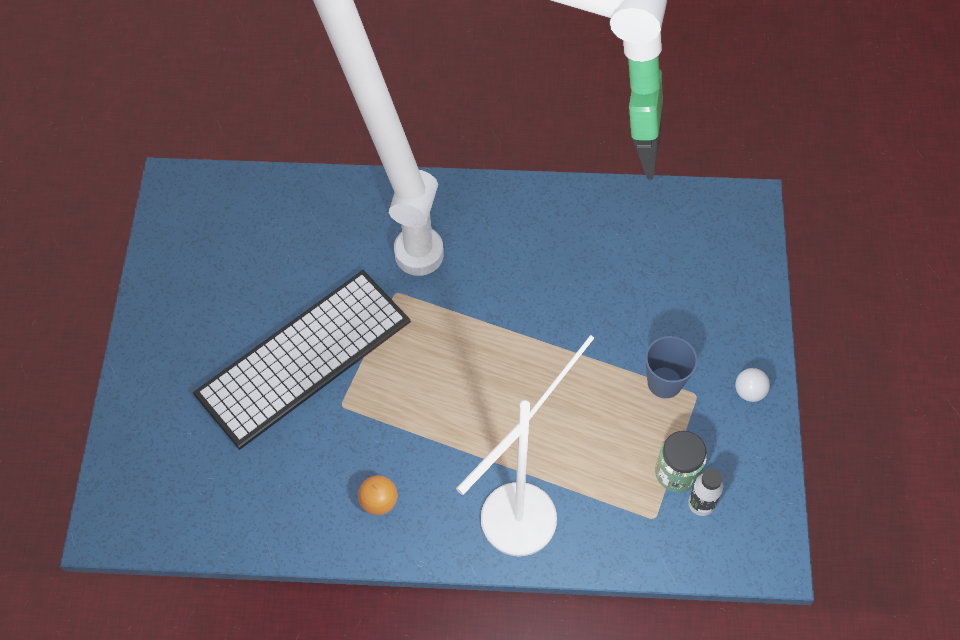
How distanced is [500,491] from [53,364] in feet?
4.257

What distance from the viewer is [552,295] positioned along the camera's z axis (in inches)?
85.20

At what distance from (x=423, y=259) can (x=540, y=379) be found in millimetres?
292

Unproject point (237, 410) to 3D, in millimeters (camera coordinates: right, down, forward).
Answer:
(-396, 148, 2048)

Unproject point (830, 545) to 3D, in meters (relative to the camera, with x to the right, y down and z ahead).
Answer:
(0.724, 0.466, 2.593)

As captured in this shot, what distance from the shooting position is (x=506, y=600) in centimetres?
254.5

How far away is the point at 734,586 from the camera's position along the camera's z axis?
1.920 metres

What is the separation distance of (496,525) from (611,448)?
23.0cm

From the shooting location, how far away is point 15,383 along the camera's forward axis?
2.786 meters

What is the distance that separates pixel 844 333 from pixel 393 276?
45.99 inches

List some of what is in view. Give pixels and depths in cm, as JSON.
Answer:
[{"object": "keyboard", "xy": [301, 359], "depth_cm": 209.1}, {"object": "jar", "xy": [680, 461], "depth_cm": 191.4}]

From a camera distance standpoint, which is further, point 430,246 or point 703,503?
point 430,246

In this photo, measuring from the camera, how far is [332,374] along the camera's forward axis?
6.826 feet

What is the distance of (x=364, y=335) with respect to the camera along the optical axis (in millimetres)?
2111

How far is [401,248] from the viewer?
217.1 cm

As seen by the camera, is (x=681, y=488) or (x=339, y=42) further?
(x=681, y=488)

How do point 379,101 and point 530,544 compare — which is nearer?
point 379,101

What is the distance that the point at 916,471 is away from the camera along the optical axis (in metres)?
2.668
